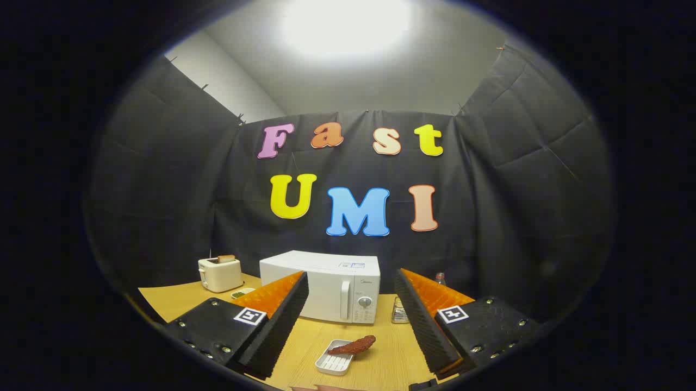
Prompt: does the microwave seen at 321,286 sit further than 1000 millimetres away from the lens
(yes/no)
Response: no

Prompt: Of pixel 408,76 and pixel 467,124, which sits deeper in the scene?
Response: pixel 408,76

Prompt: Pixel 354,130 is it farther from camera than pixel 361,286? (yes/no)
Response: yes

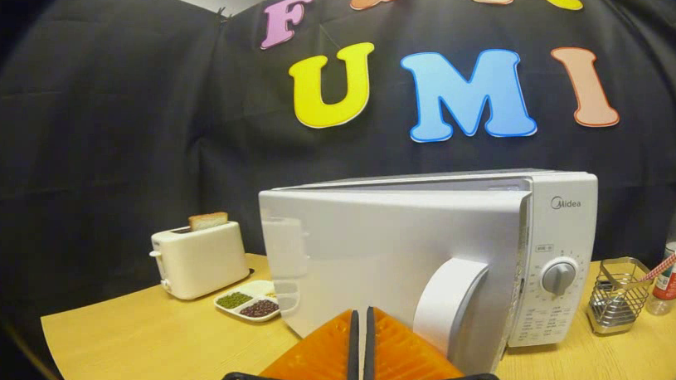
Prompt: does the divided dish seen at 248,301 sit further than 1000 millimetres away from the lens
(yes/no)
Response: no

Prompt: Of the microwave seen at 534,260 and the toaster seen at 198,260, which sits deeper in the scene?
Response: the toaster

Prompt: Pixel 487,61 is it farther from camera than pixel 192,141? (yes/no)
Response: no

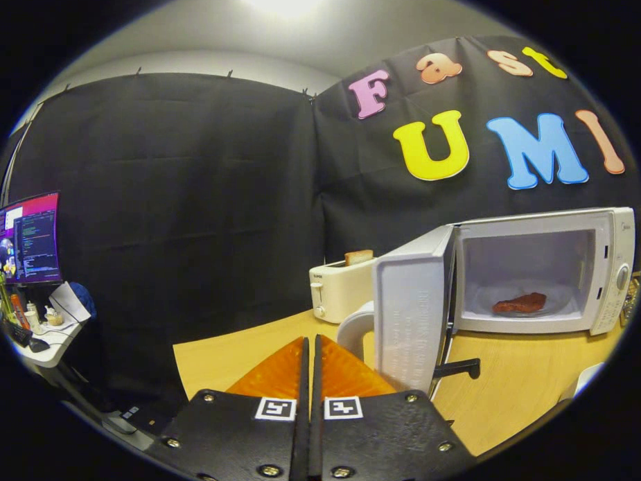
Prompt: does the pale toaster seen at 341,290 sit further than 720 millimetres away from the lens
(yes/no)
Response: no

Prompt: Pixel 247,180 is it farther from camera than pixel 312,229? (yes/no)
Response: no

